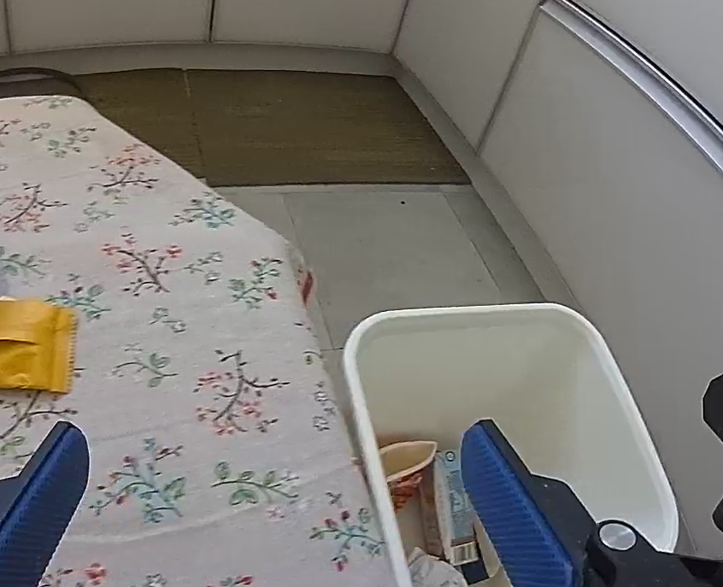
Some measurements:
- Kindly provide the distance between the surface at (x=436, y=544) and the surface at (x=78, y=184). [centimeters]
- about 46.8 cm
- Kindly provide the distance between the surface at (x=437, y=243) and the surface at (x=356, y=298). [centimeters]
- about 19.3 cm
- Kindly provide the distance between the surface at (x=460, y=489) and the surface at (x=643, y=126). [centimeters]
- about 46.4 cm
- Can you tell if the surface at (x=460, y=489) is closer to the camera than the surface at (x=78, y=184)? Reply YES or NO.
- NO
